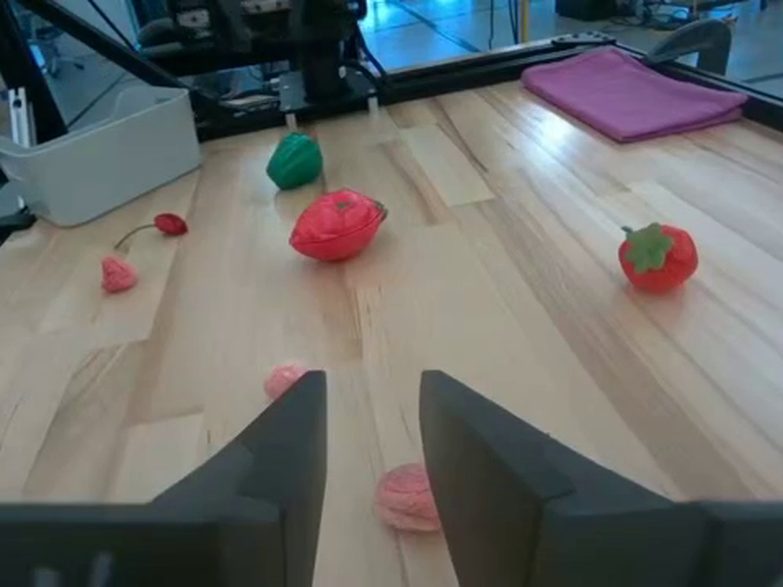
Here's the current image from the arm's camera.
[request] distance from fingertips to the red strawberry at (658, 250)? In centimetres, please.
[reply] 25.0 cm
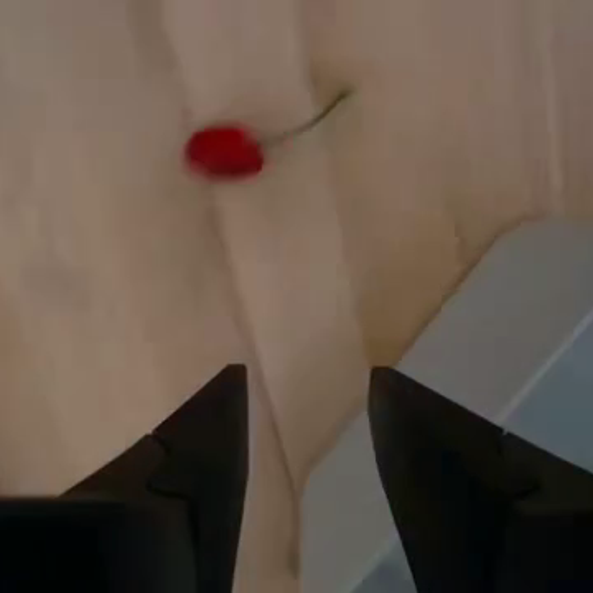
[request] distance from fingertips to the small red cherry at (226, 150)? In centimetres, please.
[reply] 12.2 cm
